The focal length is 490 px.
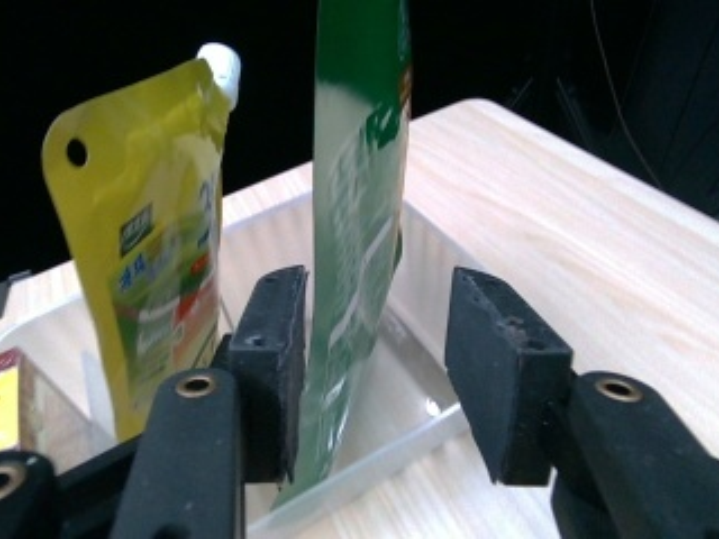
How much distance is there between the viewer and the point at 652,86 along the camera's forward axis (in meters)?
1.201

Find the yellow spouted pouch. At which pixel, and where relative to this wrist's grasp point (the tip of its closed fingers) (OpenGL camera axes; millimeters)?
(147, 259), offset (-67, 10, -32)

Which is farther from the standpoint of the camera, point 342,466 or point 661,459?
point 342,466

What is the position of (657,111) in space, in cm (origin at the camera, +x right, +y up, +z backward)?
(72.1, 38.6, -122.7)

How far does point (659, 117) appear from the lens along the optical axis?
4.034ft

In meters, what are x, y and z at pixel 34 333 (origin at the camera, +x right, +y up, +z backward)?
(-0.174, -0.034, -0.251)

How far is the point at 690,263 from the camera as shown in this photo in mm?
347

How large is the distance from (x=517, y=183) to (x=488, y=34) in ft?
3.213

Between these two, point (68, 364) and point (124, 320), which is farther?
point (68, 364)

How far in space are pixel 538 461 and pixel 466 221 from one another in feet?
1.111

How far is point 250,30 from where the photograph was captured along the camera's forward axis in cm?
85.2

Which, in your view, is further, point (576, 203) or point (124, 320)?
point (576, 203)

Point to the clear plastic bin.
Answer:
(416, 423)

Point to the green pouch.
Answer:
[360,225]

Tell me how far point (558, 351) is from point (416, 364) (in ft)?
0.801

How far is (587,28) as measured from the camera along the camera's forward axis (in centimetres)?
121.9

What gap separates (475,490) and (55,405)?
0.204 meters

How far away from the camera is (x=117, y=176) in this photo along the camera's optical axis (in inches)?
4.80

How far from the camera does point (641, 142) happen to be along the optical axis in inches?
50.93

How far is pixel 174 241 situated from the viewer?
0.529ft
